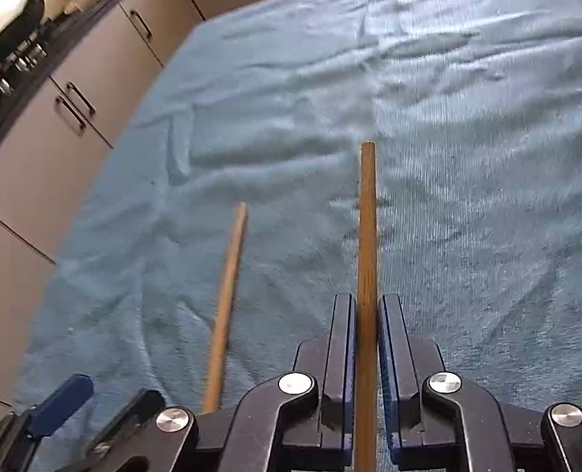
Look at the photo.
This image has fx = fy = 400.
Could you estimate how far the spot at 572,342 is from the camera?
13.8 cm
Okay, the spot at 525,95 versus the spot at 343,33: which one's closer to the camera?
the spot at 525,95
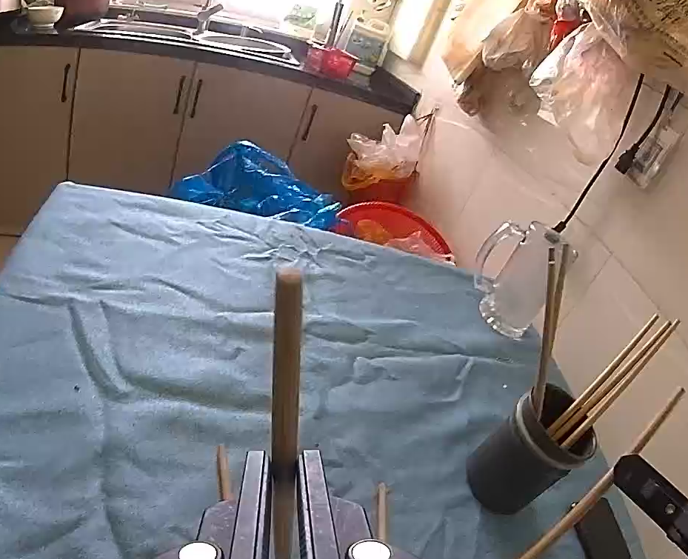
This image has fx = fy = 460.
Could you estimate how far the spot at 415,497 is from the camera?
33.8 cm
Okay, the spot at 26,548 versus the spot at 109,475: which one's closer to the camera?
the spot at 26,548
